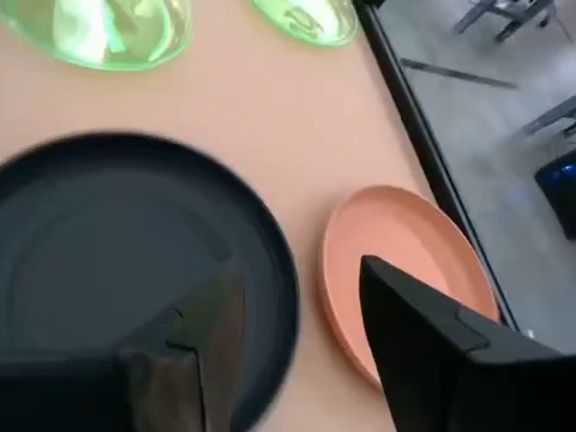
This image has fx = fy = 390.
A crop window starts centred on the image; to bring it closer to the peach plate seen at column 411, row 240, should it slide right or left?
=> right
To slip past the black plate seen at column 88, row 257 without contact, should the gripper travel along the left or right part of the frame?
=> right
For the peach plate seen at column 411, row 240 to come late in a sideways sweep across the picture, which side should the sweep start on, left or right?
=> left
